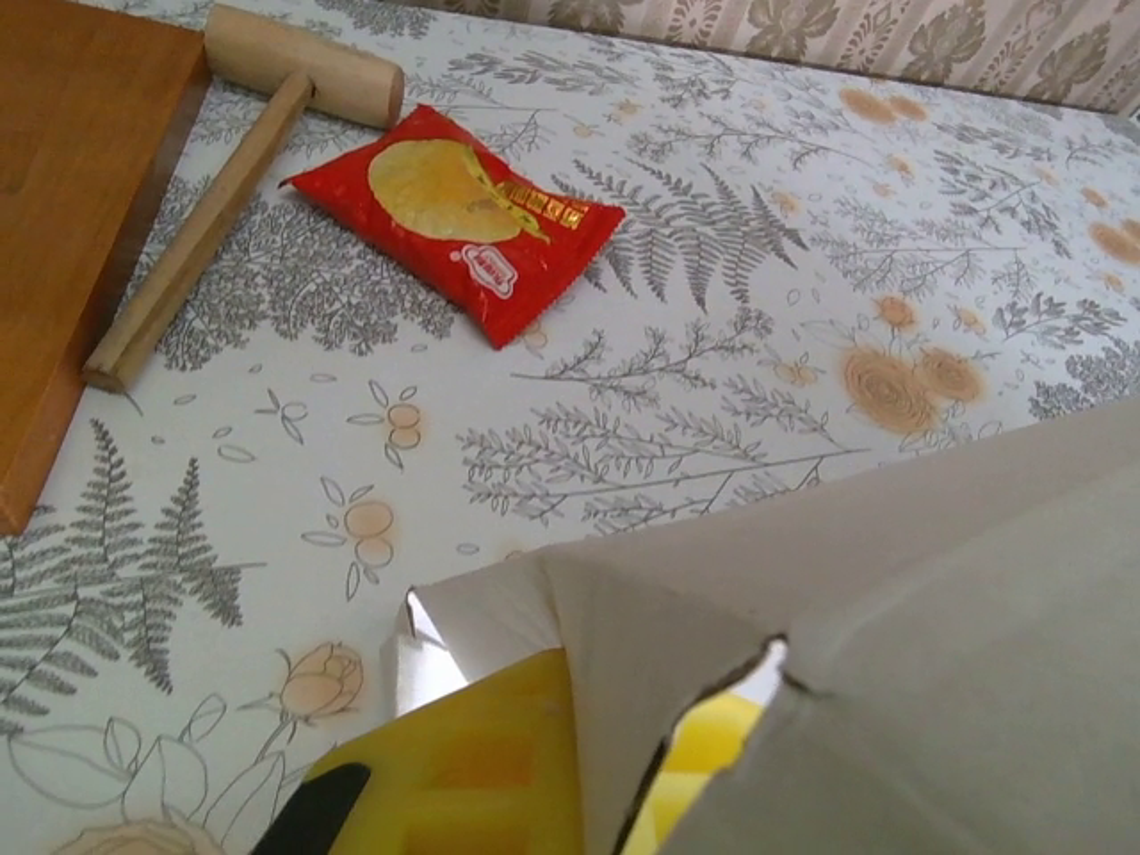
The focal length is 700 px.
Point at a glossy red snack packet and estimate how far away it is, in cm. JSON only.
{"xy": [501, 244], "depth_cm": 25.1}
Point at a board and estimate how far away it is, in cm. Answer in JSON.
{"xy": [100, 88], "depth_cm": 23.5}
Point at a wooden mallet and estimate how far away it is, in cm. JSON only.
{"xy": [262, 54], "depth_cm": 26.7}
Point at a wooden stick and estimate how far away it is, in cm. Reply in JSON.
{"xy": [145, 319], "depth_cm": 19.5}
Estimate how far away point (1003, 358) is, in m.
0.326
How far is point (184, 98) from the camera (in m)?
0.250
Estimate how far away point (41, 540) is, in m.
0.165
